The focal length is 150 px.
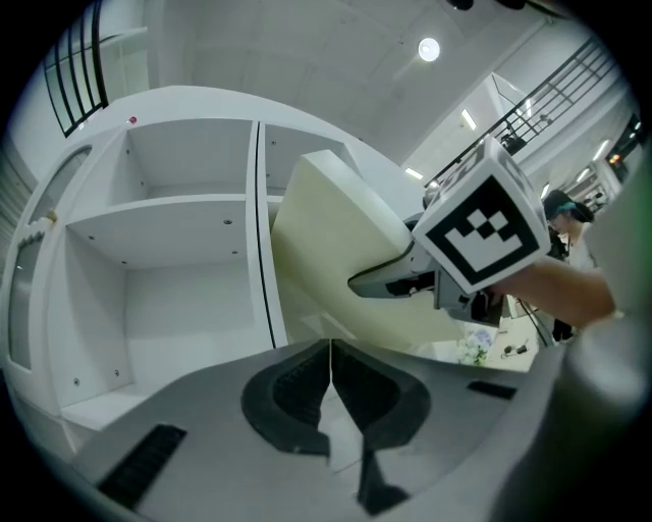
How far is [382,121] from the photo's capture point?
312.3 cm

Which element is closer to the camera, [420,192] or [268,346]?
[268,346]

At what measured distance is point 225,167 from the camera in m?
0.414

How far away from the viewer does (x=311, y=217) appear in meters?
0.176

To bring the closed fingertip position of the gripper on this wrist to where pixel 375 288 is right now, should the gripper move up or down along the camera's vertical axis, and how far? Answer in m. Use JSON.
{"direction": "up", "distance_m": 0.024}

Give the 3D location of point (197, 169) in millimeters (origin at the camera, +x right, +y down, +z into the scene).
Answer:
(-429, -301, 374)

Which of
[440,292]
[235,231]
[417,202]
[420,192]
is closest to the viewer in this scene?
[440,292]

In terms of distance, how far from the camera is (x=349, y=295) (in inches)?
9.57

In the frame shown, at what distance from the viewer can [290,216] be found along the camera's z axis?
192 mm

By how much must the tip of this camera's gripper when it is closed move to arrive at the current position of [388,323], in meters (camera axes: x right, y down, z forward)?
(0.096, 0.053, 0.129)

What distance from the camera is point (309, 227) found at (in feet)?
0.618

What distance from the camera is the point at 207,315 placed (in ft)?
1.028

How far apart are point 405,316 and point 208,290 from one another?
0.442m

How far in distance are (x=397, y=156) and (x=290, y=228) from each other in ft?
16.005

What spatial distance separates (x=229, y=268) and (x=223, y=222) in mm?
181

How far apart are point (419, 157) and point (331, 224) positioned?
5.319 metres

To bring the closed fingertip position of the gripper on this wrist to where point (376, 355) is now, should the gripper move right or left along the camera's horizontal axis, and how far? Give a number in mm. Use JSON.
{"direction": "right", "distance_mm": 19}

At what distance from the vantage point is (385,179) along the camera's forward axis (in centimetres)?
101.9

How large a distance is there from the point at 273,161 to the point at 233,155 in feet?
0.427

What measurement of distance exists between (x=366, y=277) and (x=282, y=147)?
47.4 centimetres

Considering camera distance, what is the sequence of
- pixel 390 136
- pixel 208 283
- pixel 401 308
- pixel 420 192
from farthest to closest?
pixel 390 136
pixel 420 192
pixel 208 283
pixel 401 308

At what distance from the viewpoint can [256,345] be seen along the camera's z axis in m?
0.336

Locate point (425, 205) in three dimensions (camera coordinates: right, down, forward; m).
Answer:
(0.095, -0.053, 0.129)

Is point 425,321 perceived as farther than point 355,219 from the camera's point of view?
Yes

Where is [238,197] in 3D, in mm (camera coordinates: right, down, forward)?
(-139, -100, 213)

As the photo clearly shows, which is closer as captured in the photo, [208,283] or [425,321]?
[425,321]

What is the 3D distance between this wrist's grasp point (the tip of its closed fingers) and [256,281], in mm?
121
